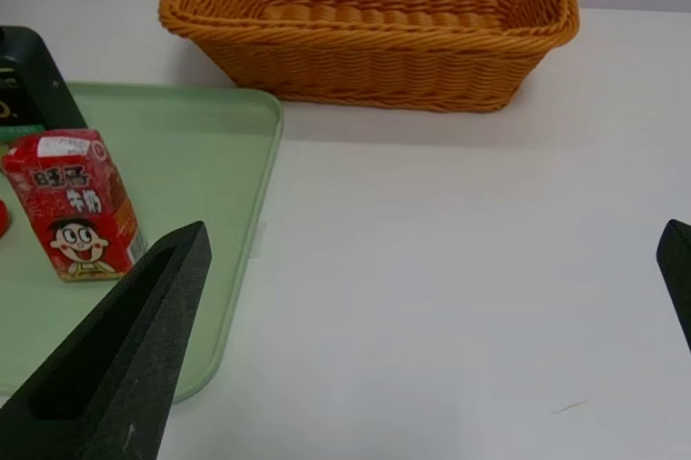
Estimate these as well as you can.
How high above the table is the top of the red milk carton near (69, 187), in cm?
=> 9.5 cm
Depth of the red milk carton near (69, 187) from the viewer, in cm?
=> 32.2 cm
